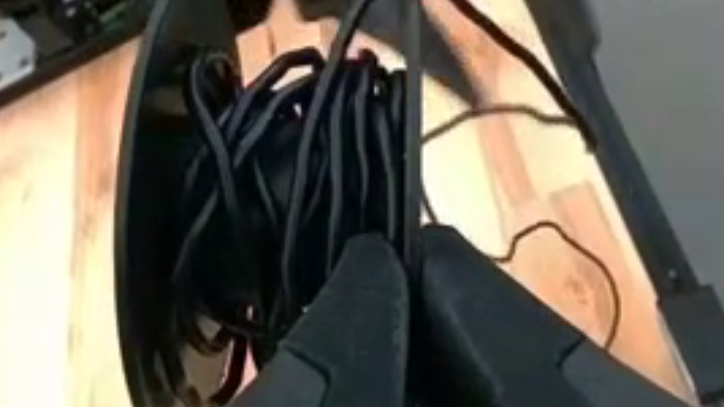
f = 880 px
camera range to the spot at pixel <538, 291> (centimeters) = 46.7
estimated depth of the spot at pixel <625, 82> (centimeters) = 139.5
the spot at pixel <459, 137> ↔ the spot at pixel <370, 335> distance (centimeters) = 46.5
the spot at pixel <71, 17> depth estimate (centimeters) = 72.8
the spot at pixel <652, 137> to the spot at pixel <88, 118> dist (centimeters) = 90.7
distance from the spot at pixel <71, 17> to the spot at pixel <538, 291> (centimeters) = 47.3
